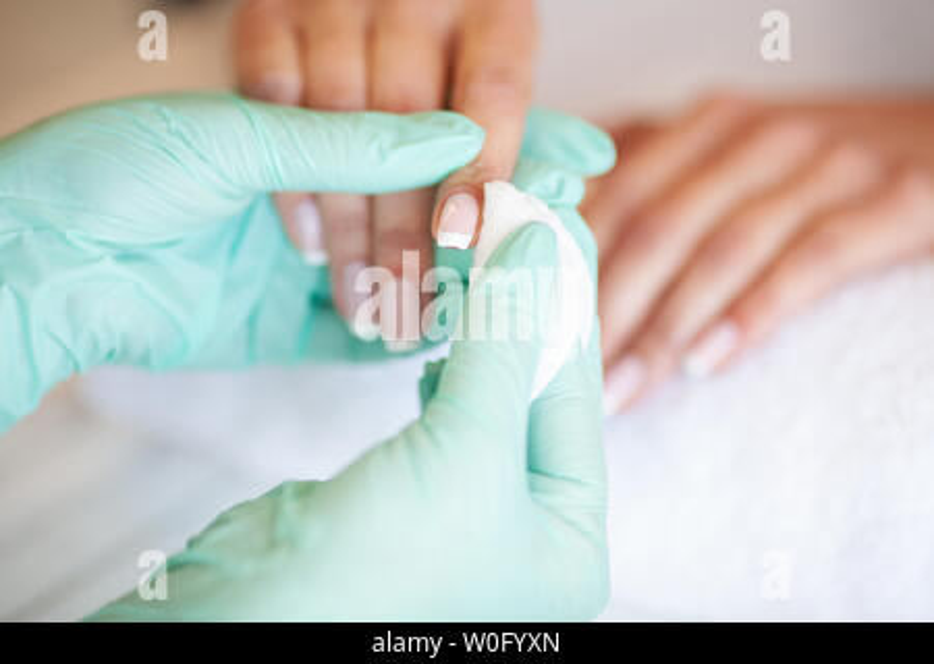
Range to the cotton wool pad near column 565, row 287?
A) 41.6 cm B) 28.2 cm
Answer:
B)
